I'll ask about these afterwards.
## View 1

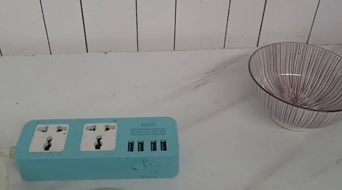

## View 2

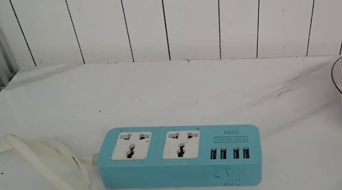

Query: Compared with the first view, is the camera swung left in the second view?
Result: Yes.
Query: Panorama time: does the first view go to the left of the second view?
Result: No.
